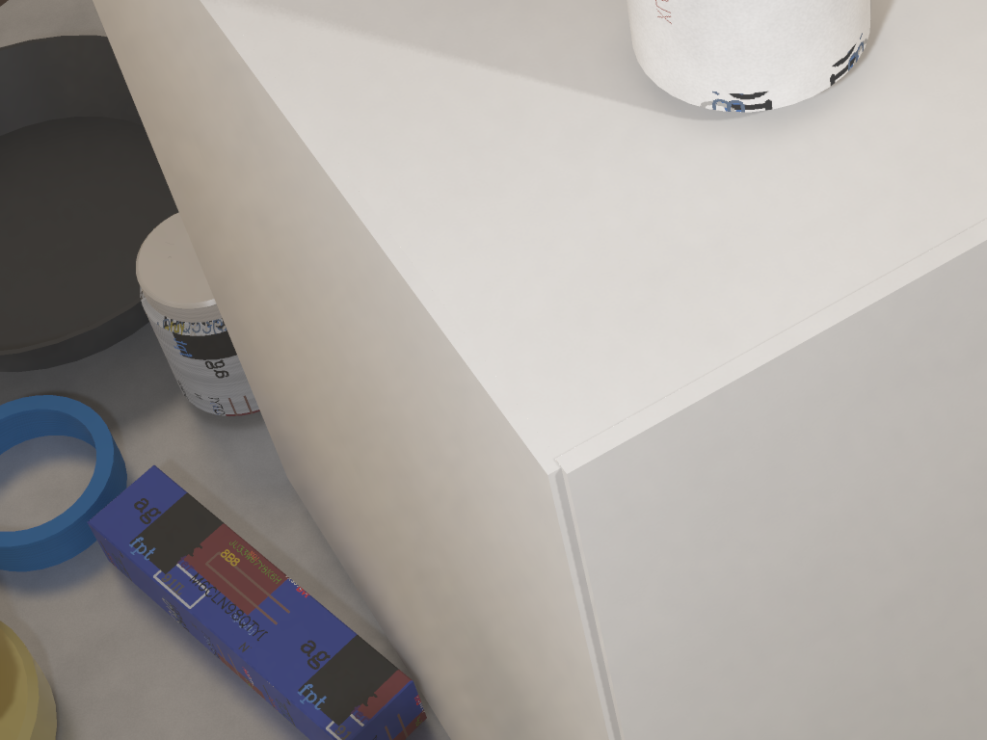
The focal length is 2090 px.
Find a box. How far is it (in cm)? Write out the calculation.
Location: (254, 616)
Endpoints: (222, 661), (291, 579)
Span in the image = √((291 - 222)² + (661 - 579)²) = 107 px
Actual span ≈ 5.2 cm
Depth = focal length · actual span / span in the image = 2090 · 5.2 / 107 = 101.6 cm
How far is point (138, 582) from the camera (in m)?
1.037
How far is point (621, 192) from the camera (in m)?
0.509
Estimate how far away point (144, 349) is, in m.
1.140
